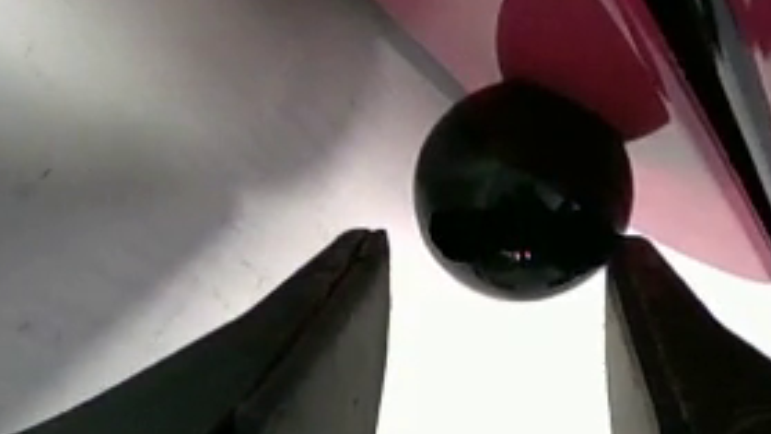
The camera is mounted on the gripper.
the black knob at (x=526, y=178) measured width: 2.8 cm
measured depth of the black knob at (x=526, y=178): 13.4 cm
